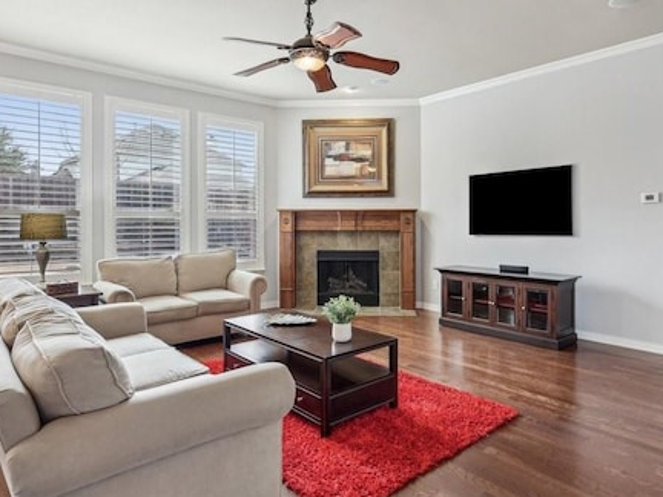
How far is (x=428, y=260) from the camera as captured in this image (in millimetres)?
6307

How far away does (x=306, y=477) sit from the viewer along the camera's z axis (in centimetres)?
228

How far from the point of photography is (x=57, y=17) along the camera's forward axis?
12.9 feet

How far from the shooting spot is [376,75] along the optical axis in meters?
5.27

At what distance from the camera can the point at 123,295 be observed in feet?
13.9

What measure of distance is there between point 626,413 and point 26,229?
4.78 metres

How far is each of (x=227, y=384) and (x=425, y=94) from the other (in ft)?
17.1

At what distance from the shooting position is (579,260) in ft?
15.3

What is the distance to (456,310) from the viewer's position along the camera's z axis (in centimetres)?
528

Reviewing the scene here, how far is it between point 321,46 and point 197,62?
240 cm

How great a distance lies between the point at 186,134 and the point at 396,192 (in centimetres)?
283

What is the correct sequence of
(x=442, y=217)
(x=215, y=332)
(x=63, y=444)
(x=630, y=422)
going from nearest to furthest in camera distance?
(x=63, y=444)
(x=630, y=422)
(x=215, y=332)
(x=442, y=217)

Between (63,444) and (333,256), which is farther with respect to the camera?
(333,256)

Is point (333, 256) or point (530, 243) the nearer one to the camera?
point (530, 243)

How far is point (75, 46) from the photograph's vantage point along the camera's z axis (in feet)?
15.1

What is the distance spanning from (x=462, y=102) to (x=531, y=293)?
2.66m

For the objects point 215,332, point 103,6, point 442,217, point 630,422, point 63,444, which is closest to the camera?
point 63,444

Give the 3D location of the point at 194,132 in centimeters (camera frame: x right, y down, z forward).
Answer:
(-170, -145, 587)

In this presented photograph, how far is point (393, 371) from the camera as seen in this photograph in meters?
3.04

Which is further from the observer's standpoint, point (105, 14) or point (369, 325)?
point (369, 325)

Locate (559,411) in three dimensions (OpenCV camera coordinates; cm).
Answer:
(148, 105, 294)

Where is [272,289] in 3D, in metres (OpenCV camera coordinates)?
(-0.81, 0.56, 6.61)

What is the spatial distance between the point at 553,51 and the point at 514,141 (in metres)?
1.09
